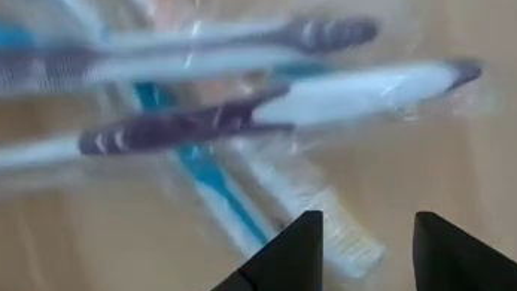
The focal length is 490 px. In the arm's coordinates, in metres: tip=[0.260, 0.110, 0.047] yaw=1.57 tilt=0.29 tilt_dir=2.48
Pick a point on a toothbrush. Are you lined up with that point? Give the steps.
Toothbrush: pixel (338, 99)
Going straight down, the gripper lands at: (322, 179)
Error right in the picture ≈ 0.002 m
Error up in the picture ≈ 0.029 m
Picture right, in the arm's axes = (cos(yaw), sin(yaw)) = (cos(1.57), sin(1.57)) = (0.001, 1.000)
Picture up, in the arm's axes = (-sin(yaw), cos(yaw)) = (-1.000, 0.001)
Move = error right * picture right + error up * picture up = 0.002 * (0.001, 1.000) + 0.029 * (-1.000, 0.001) = (-0.029, 0.002) m
New position = tip + move = (0.260, 0.110) + (-0.029, 0.002) = (0.231, 0.112) m
Distance to move = sqrt((-0.029)^2 + 0.002^2) = 0.029 m
Lined up (within 0.02 m)? 0.029 >= 0.02, so no
